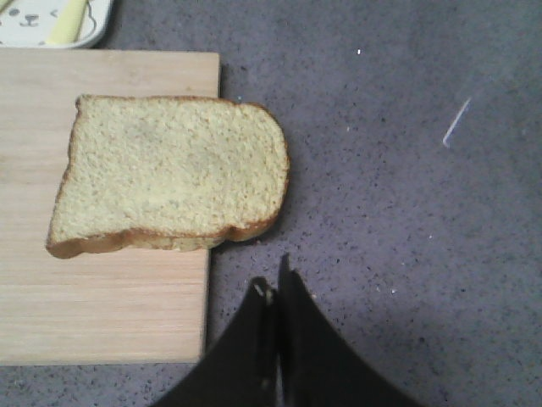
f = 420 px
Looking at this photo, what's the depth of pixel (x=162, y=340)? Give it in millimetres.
Approximately 231 millimetres.
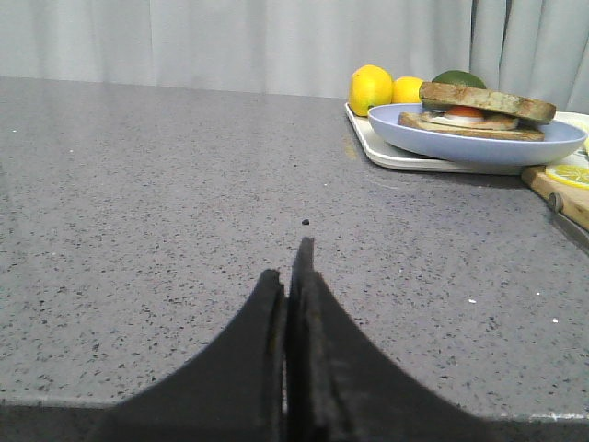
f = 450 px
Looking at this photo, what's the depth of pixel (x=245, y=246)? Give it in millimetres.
Approximately 302 millimetres.
